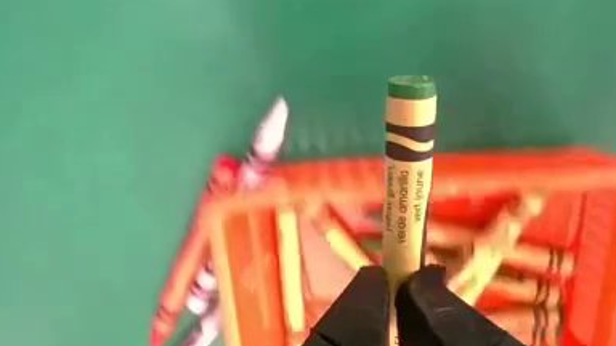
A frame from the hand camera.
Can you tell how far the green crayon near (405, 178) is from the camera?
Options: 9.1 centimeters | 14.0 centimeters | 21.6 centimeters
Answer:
9.1 centimeters
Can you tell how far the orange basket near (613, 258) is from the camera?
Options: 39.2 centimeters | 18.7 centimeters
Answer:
18.7 centimeters
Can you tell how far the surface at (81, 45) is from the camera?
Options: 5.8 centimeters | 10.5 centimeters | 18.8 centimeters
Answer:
18.8 centimeters
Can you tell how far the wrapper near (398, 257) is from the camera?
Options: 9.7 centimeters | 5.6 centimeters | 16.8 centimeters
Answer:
9.7 centimeters
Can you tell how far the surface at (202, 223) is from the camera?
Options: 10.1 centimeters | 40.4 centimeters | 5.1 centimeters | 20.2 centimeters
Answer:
20.2 centimeters
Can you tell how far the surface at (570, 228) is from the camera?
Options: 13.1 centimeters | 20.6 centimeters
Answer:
20.6 centimeters
